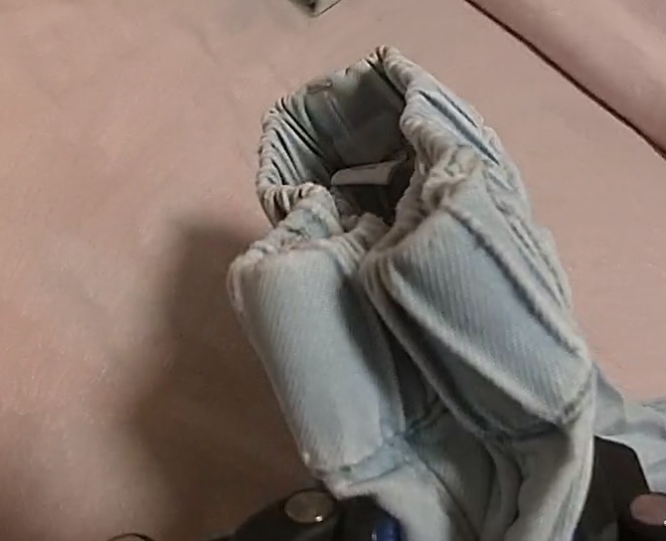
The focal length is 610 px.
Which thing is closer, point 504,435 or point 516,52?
point 504,435

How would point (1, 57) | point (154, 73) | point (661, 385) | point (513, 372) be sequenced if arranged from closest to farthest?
point (513, 372), point (1, 57), point (154, 73), point (661, 385)

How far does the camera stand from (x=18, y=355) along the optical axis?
0.16 metres

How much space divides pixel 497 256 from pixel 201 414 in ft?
0.41

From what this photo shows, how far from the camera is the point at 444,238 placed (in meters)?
0.08

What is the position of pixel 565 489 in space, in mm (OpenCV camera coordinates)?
(31, 32, 78)

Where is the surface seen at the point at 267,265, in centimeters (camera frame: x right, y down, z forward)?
(-1.0, -0.1, 9.2)

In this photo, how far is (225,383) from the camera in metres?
0.19

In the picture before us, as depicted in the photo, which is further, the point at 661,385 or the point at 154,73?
the point at 661,385

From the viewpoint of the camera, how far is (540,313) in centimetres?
7.9

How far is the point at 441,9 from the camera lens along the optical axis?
454 millimetres

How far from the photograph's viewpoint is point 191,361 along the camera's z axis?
18.9 centimetres

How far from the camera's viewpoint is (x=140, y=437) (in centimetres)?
16.6

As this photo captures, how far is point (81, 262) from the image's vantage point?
0.614ft

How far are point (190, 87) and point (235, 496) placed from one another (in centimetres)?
17.3

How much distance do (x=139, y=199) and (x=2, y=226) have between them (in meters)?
0.05

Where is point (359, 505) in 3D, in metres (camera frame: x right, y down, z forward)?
(0.003, 0.035, 0.088)

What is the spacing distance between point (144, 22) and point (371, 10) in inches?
7.08

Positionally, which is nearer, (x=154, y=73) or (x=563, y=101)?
(x=154, y=73)

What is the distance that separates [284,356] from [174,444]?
0.10 meters

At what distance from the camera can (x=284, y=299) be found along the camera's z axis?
0.09 meters

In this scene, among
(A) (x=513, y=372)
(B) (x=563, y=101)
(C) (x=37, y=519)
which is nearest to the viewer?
(A) (x=513, y=372)

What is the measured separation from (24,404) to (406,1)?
1.275 ft
